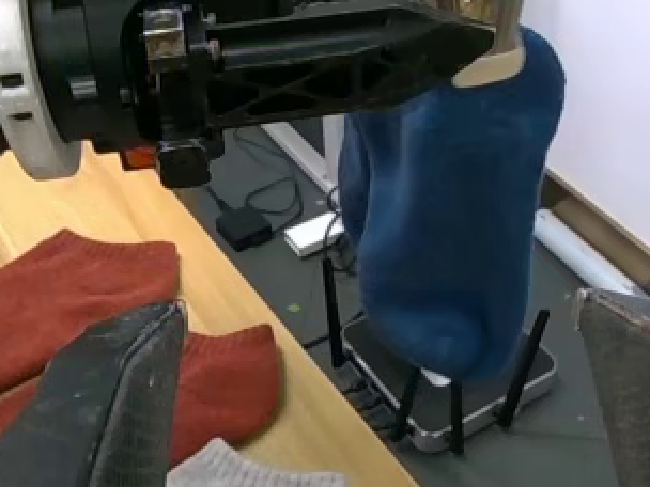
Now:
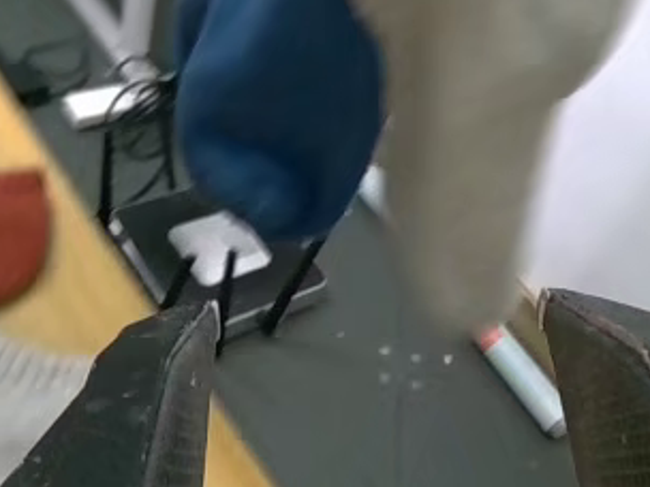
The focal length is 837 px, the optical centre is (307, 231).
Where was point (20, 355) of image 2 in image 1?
[271, 474]
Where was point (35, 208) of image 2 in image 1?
[268, 355]
